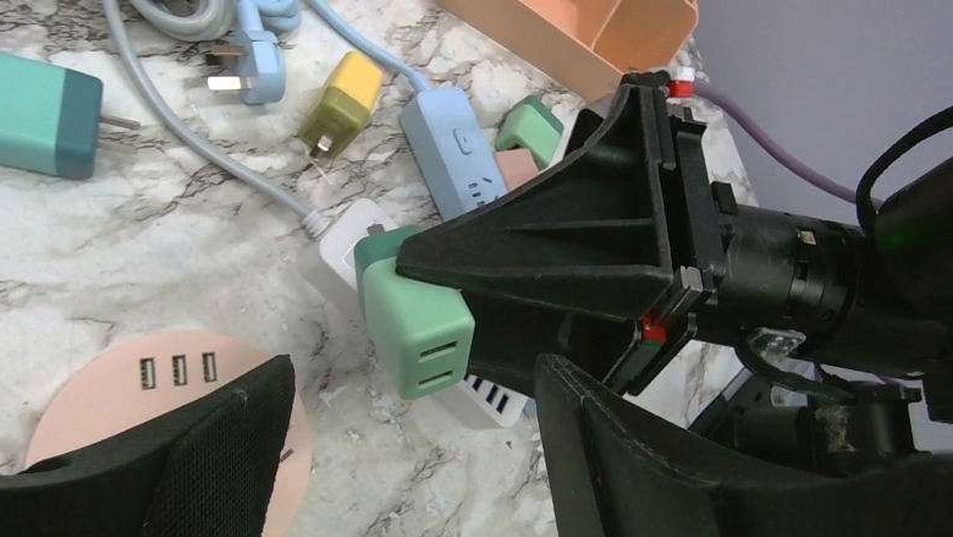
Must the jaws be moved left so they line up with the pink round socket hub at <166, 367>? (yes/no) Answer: yes
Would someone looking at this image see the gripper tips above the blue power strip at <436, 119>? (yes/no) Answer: no
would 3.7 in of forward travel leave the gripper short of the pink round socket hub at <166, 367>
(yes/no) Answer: no
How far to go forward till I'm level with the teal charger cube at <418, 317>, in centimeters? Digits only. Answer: 1.7
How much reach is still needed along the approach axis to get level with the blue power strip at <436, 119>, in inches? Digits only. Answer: 8.8
